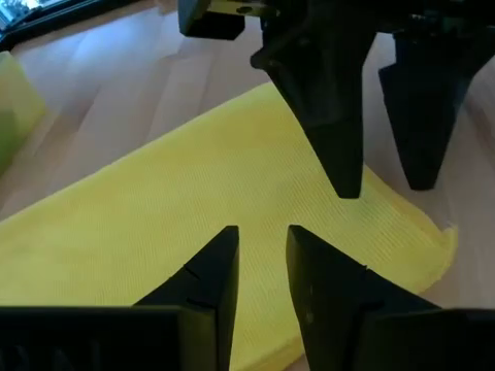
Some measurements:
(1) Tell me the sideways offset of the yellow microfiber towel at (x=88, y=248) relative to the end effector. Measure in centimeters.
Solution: 10.8 cm to the left, roughly.
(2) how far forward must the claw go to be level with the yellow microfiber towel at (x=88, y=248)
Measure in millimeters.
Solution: Still 104 mm.
